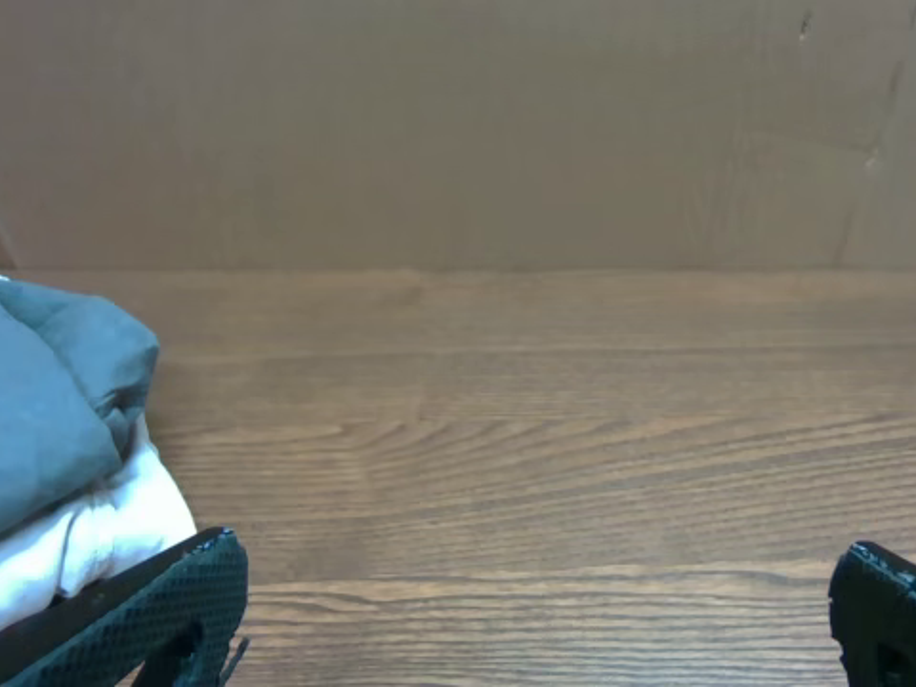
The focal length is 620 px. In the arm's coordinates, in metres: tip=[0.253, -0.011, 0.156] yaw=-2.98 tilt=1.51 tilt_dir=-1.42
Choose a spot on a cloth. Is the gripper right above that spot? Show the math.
Cloth: at (124, 521)
Spot straight below the gripper: below the picture
Offset right in the picture ≈ -0.186 m
Offset up in the picture ≈ 0.139 m
Picture right, in the arm's axes = (cos(yaw), sin(yaw)) = (cos(-2.98), sin(-2.98)) = (-0.987, -0.161)
Picture up, in the arm's axes = (-sin(yaw), cos(yaw)) = (0.161, -0.987)
Move = offset right × picture right + offset up × picture up = -0.186 × (-0.987, -0.161) + 0.139 × (0.161, -0.987) = (0.206, -0.107) m
Target = tip + move = (0.253, -0.011) + (0.206, -0.107) = (0.459, -0.118) m
Distance to move = √(0.206² + (-0.107)²) = 0.232 m
Lined up (within 0.02 m)? 0.232 ≥ 0.02, so no
